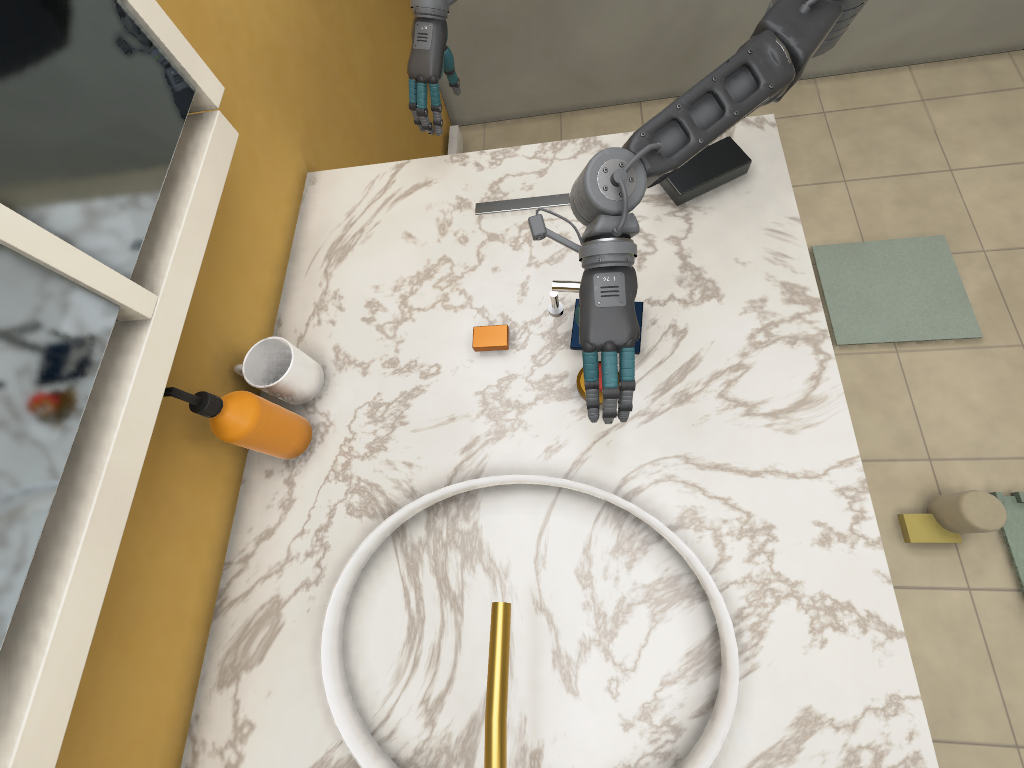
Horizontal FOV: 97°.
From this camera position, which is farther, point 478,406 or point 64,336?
point 478,406

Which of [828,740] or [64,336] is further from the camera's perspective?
[828,740]

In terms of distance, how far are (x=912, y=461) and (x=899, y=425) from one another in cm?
11.4

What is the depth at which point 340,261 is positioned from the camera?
888 mm

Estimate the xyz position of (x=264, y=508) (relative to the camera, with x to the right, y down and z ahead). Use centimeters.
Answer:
(-40.0, 20.1, 73.7)

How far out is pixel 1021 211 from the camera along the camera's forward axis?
1605mm

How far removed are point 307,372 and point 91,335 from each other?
30.6cm

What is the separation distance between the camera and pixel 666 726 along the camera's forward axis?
1.822ft

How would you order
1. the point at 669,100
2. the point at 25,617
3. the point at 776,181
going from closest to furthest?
the point at 25,617
the point at 776,181
the point at 669,100

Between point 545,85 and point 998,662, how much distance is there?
2466mm

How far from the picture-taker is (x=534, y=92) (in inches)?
79.80

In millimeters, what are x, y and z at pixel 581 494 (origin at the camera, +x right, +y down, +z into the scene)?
(101, 161, 665)

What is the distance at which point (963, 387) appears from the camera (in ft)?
4.727

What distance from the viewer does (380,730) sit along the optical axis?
23.74 inches

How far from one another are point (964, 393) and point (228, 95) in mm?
2081

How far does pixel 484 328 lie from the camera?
2.509ft

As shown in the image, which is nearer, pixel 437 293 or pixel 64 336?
pixel 64 336

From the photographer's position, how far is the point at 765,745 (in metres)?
0.534

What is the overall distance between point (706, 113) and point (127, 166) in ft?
2.099

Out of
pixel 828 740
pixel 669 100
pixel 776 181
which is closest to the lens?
pixel 828 740

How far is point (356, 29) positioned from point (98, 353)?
1.223 m

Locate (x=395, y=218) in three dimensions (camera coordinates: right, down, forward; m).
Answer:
(-0.231, -0.328, 0.903)

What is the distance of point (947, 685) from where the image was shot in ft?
3.939
